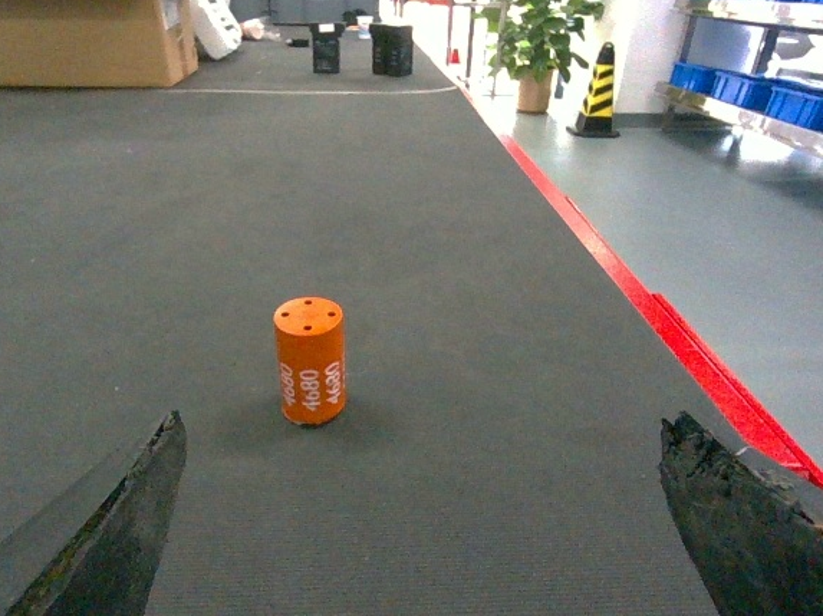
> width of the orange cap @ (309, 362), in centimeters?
4.4 cm.
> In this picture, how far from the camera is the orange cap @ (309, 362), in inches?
14.5 in.
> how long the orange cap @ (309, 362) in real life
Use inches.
3.5 in.
